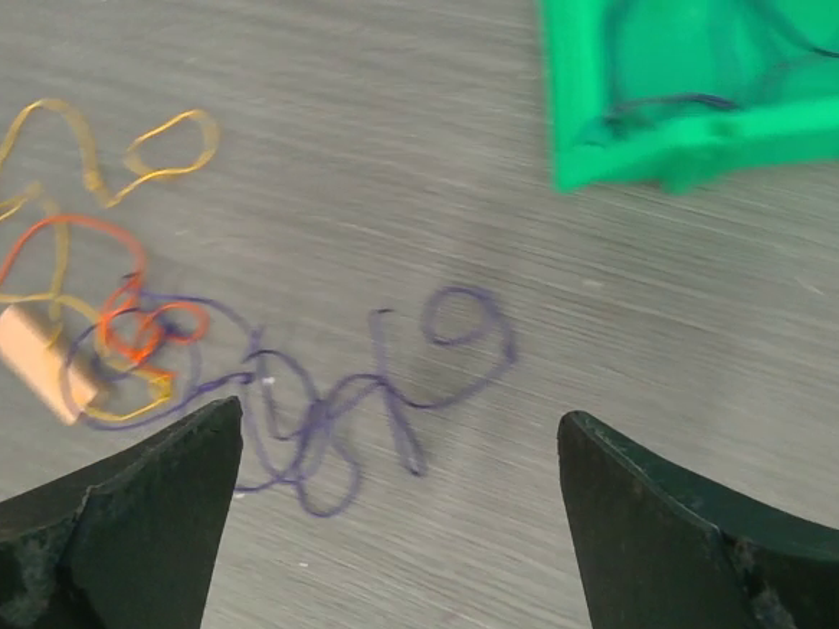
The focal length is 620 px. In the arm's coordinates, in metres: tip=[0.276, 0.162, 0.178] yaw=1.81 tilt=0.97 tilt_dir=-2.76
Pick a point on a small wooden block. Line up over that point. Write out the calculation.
Small wooden block: at (17, 337)
Spot straight below the gripper: (469, 404)
Error right in the image ≈ -0.250 m
Error up in the image ≈ 0.035 m
Image right, in the arm's axes = (cos(yaw), sin(yaw)) = (cos(1.81), sin(1.81)) = (-0.237, 0.972)
Image up, in the arm's axes = (-sin(yaw), cos(yaw)) = (-0.972, -0.237)
Move = error right × image right + error up × image up = -0.250 × (-0.237, 0.972) + 0.035 × (-0.972, -0.237) = (0.025, -0.251) m
Target = tip + move = (0.276, 0.162) + (0.025, -0.251) = (0.301, -0.089) m
Distance to move = √(0.025² + (-0.251)²) = 0.252 m
Lined up before moving (within 0.02 m)? 0.252 ≥ 0.02, so no
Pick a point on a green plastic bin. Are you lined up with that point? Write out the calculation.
Green plastic bin: at (823, 108)
Spot straight below the gripper: (469, 404)
Error right in the image ≈ 0.131 m
Error up in the image ≈ 0.103 m
Image right, in the arm's axes = (cos(yaw), sin(yaw)) = (cos(1.81), sin(1.81)) = (-0.237, 0.972)
Image up, in the arm's axes = (-sin(yaw), cos(yaw)) = (-0.972, -0.237)
Move = error right × image right + error up × image up = 0.131 × (-0.237, 0.972) + 0.103 × (-0.972, -0.237) = (-0.131, 0.103) m
Target = tip + move = (0.276, 0.162) + (-0.131, 0.103) = (0.145, 0.265) m
Distance to move = √((-0.131)² + 0.103²) = 0.167 m
Lined up (within 0.02 m)? 0.167 ≥ 0.02, so no
